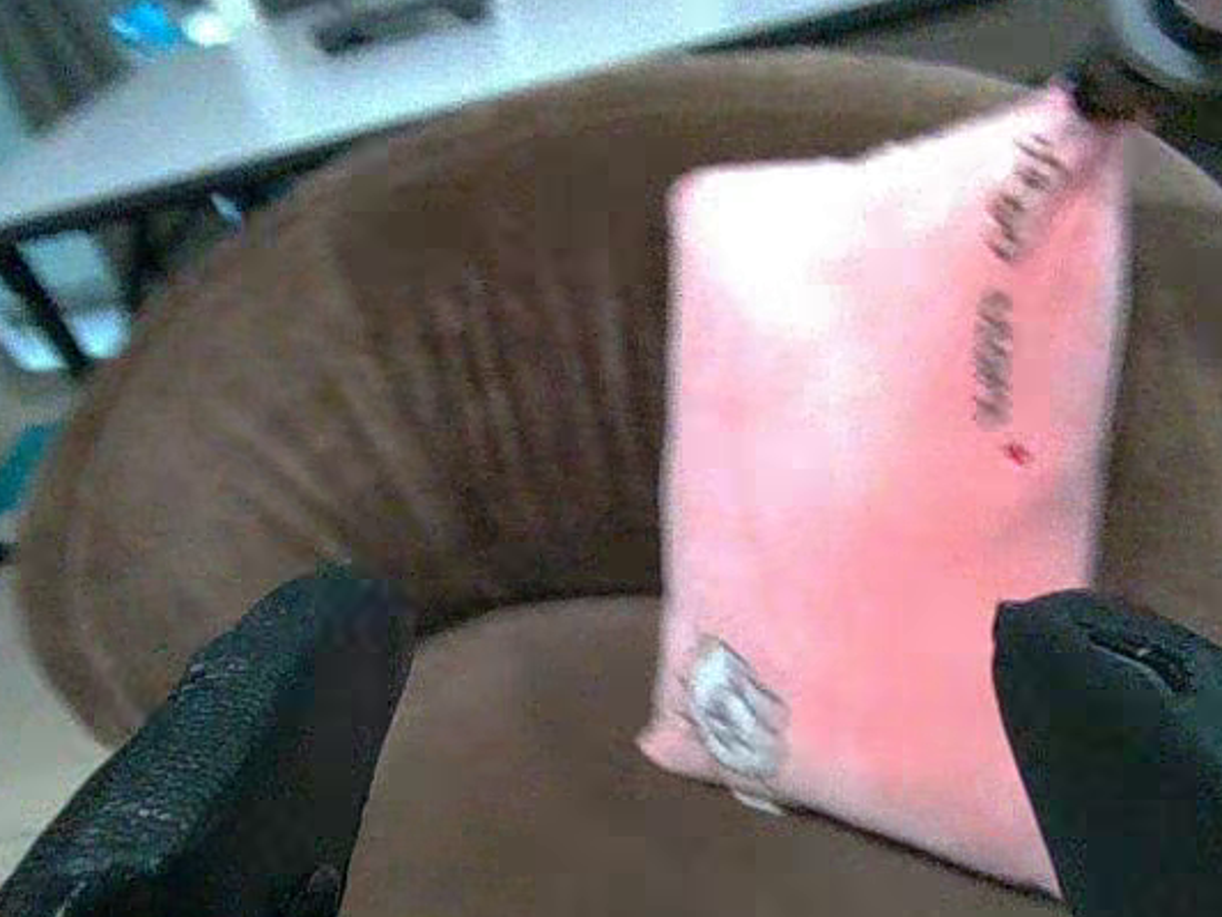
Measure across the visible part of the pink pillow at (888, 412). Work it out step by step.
Real size ≈ 37.3 cm
Opposite edges: (865, 829), (903, 145)
Size in pixels = √((903 − 865)² + (829 − 145)²) = 685 px
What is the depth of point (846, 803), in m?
0.520
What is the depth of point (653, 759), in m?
0.622
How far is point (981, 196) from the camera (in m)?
0.441
